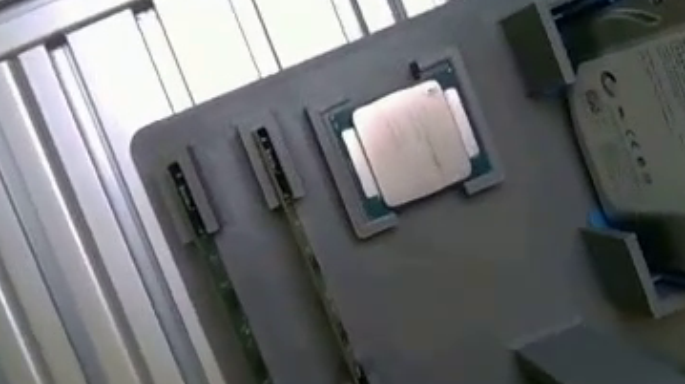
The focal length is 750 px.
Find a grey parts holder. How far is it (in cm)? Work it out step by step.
Pixel: (472, 274)
Edge pixels: (218, 358), (593, 209)
Span in pixels = sqrt((593 - 218)**2 + (358 - 209)**2) = 404 px
Physical span ~ 16.8 cm
Depth = focal length * physical span / span in pixels = 750 * 16.8 / 404 = 31.2 cm
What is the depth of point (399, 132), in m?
0.29
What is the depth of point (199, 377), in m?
0.32
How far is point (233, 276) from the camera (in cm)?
31.2
